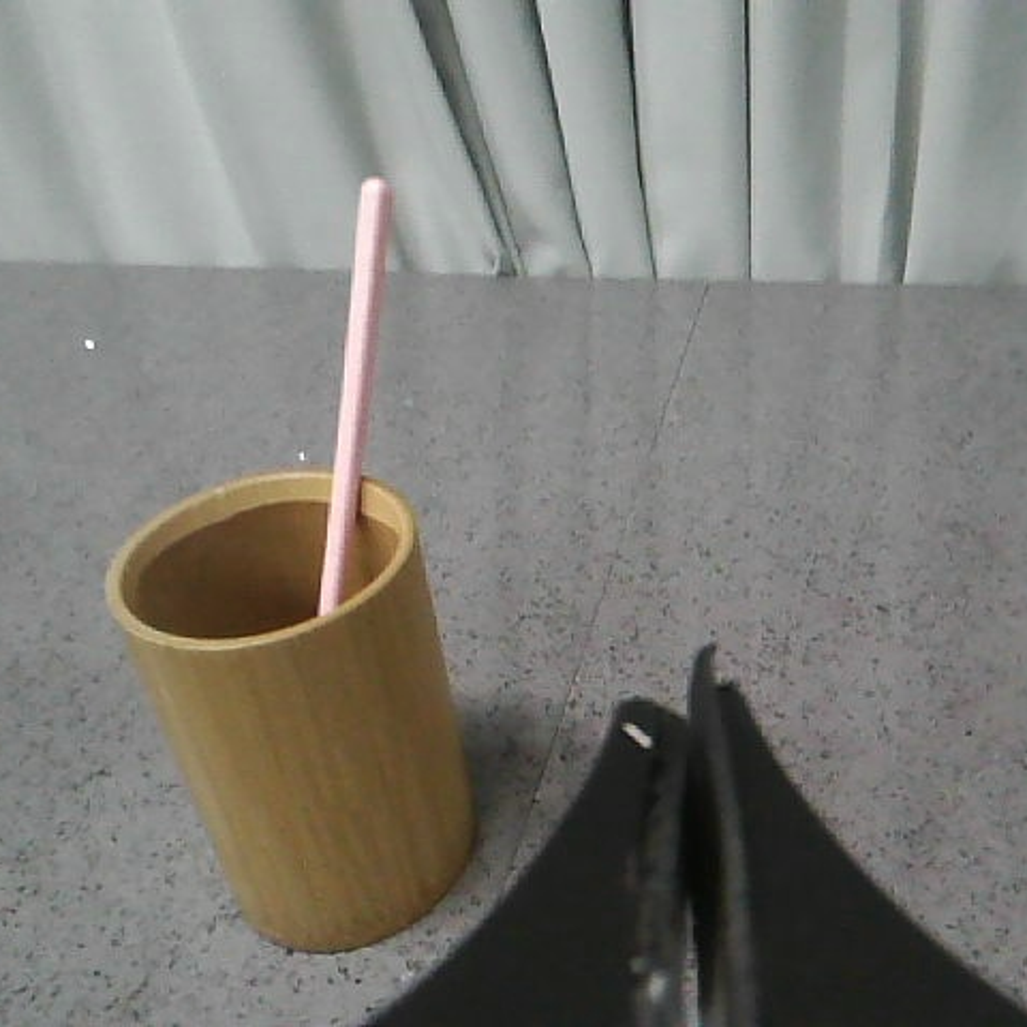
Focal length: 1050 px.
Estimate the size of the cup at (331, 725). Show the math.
Physical size ~ 14.8 cm
Opposite edges: (228, 484), (415, 918)
Size in pixels = sqrt((415 - 228)**2 + (918 - 484)**2) = 473 px
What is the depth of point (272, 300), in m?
0.77
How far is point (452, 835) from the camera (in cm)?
34.1
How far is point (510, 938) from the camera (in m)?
0.07
